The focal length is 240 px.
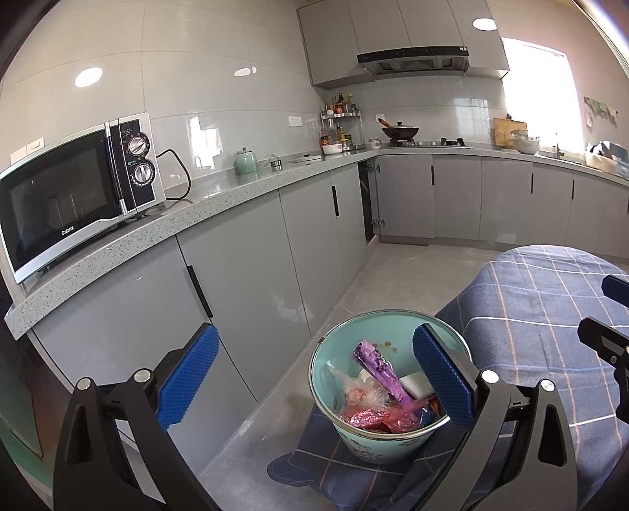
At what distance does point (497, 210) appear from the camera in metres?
1.420

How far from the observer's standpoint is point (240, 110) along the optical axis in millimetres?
1242

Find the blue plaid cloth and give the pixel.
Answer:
(551, 314)

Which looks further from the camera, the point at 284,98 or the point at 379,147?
the point at 379,147

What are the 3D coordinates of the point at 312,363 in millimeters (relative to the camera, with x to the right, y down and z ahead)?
(-3, 143, 309)

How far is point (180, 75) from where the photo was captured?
0.828 m

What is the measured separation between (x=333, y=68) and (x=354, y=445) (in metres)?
2.416

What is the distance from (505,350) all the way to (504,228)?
1766 millimetres

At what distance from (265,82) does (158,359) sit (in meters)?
1.739

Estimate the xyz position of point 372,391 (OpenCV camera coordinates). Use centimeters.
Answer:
(8.8, 20.2, 32.1)

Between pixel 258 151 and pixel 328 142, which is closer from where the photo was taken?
pixel 258 151

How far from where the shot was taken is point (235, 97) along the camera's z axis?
3.870 ft

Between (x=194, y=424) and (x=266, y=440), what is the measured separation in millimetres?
293

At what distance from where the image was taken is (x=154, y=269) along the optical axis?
1.405ft

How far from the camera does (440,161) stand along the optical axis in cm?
149.2

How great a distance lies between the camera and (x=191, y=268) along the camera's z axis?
19.98 inches

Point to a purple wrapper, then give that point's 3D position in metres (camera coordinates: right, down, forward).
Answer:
[377,368], at (0.102, 0.178, 0.355)

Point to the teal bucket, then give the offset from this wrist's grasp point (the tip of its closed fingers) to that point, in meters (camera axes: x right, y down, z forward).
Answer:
(334, 417), offset (0.022, 0.141, 0.097)

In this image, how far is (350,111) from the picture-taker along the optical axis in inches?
78.68

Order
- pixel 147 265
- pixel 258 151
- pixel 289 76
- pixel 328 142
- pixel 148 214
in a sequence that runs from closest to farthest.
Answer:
pixel 147 265 < pixel 148 214 < pixel 258 151 < pixel 289 76 < pixel 328 142

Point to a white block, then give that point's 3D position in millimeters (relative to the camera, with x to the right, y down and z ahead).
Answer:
(416, 383), at (169, 207, 339)
